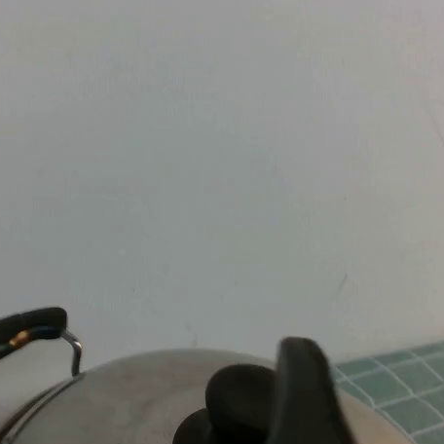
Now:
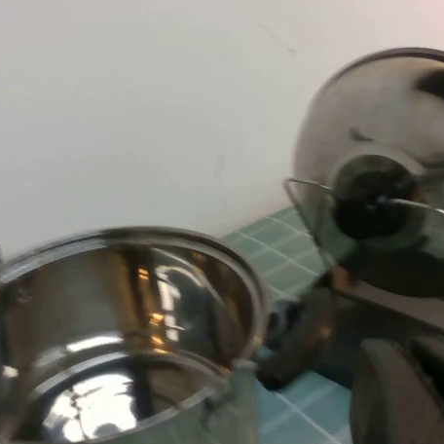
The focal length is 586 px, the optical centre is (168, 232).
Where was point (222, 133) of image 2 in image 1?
[352, 277]
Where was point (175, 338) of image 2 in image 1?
out of view
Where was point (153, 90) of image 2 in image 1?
[296, 209]
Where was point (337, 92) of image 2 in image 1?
out of view
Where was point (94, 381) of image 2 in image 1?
out of view
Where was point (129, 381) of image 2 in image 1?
out of view
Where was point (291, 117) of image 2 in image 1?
[431, 278]
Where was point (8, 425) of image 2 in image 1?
out of view
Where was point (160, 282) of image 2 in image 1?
out of view
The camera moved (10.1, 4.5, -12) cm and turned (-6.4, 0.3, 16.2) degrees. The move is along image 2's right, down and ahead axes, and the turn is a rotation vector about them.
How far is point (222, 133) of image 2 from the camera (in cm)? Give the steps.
Match in image 1: (352, 277)
Lens distortion: small
Without the rotation = (352, 277) rotated by (6.4, -0.3, -16.2) degrees = (345, 160)
Disparity in x = 345 - 222 = 123 px
Pixels from centre = 345 - 168 = 177 px
Depth = (focal length · move right - pixels from centre · move ahead) / disparity = (586 · 10.1 - 177 · (-12)) / 123 = (5918.6 - (-2124)) / 123 = 8042.6 / 123 = 65.4 cm
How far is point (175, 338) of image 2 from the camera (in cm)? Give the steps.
Match in image 1: out of view, so can't triangulate
Depth ≈ 52.6 cm
